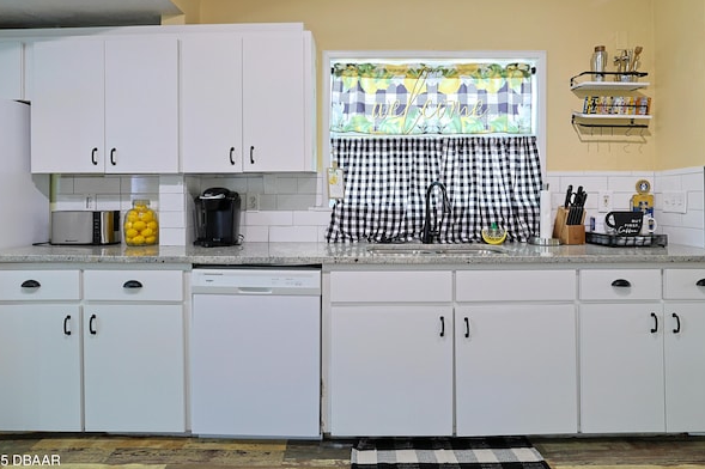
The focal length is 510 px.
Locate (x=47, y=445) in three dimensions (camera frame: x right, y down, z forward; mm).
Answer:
(-1482, 1025, 2490)

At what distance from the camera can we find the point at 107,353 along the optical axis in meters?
2.48

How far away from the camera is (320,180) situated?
3.20 m

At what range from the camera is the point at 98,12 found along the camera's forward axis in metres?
2.89

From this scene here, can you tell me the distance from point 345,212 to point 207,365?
1.24m

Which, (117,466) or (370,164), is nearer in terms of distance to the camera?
(117,466)

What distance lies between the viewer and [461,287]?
2410mm

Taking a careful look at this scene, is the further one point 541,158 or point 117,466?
point 541,158

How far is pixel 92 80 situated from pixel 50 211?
89 cm

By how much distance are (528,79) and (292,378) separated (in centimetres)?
230

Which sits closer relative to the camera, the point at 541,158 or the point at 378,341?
the point at 378,341

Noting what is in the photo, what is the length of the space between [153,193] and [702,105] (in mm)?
3164

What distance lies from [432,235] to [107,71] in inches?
82.1

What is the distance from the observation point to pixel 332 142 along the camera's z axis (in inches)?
127

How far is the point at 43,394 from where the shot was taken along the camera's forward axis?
2491 millimetres

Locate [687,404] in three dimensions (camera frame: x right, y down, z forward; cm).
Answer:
(158, 80, 244)

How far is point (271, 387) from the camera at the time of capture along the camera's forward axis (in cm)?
244

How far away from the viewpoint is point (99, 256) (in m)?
2.44

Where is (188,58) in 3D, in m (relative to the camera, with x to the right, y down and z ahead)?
(-0.90, -0.97, 2.80)

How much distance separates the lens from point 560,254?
2.50 m

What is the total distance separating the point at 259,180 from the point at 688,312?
94.5 inches
